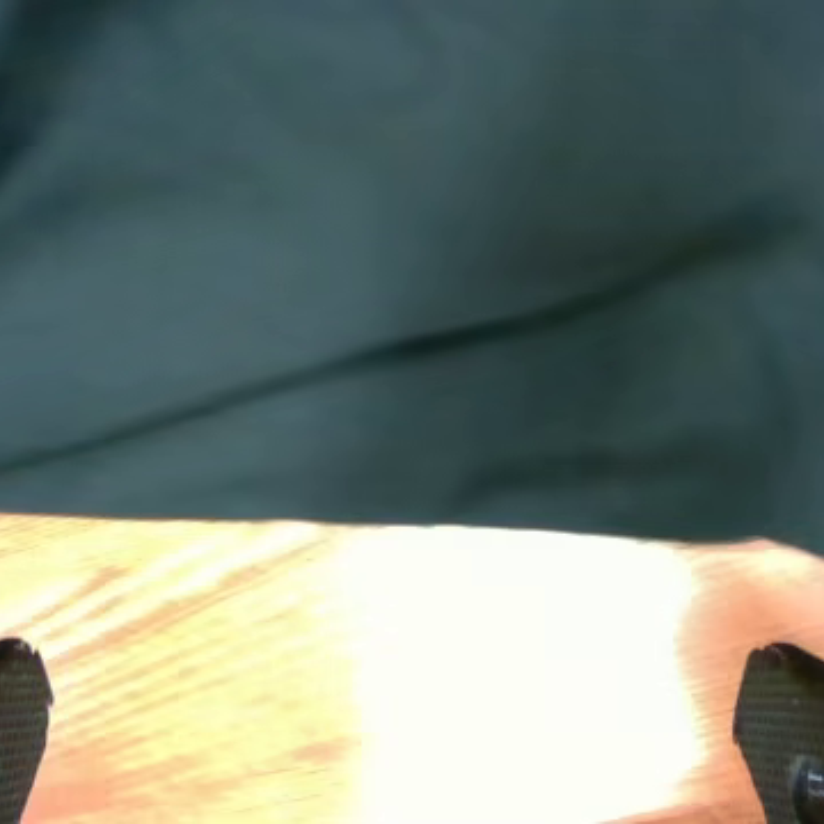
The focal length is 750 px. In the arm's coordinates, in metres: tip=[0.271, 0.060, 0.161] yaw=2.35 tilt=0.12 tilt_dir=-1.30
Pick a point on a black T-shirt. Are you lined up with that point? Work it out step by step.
Black T-shirt: at (548, 264)
Going straight down, the gripper lands at: (449, 332)
Error right in the image ≈ 0.031 m
Error up in the image ≈ 0.024 m
Image right, in the arm's axes = (cos(yaw), sin(yaw)) = (cos(2.35), sin(2.35)) = (-0.703, 0.711)
Image up, in the arm's axes = (-sin(yaw), cos(yaw)) = (-0.711, -0.703)
Move = error right * image right + error up * image up = 0.031 * (-0.703, 0.711) + 0.024 * (-0.711, -0.703) = (-0.039, 0.005) m
Target = tip + move = (0.271, 0.060) + (-0.039, 0.005) = (0.232, 0.065) m
Distance to move = sqrt((-0.039)^2 + 0.005^2) = 0.039 m
Lined up (within 0.02 m)? 0.039 >= 0.02, so no
